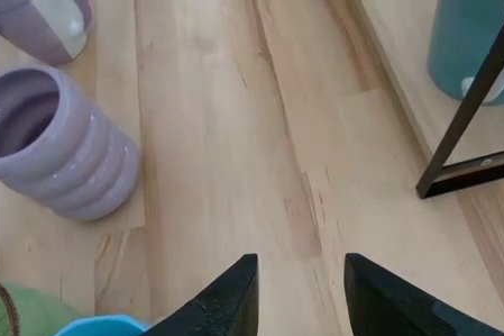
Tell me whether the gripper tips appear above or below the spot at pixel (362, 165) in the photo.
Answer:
In the photo, the gripper tips are below the spot at pixel (362, 165).
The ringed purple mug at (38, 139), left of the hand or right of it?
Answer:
Left, judging by the image.
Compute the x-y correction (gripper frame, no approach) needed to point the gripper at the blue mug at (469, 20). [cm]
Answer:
It's 10.6 centimeters right and 8.2 centimeters up.
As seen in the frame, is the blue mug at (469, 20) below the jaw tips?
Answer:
No.
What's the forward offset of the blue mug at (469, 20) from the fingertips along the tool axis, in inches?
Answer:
That'd be 5.6 inches.
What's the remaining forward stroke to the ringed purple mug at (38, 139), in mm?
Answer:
I'd say 129 millimeters.
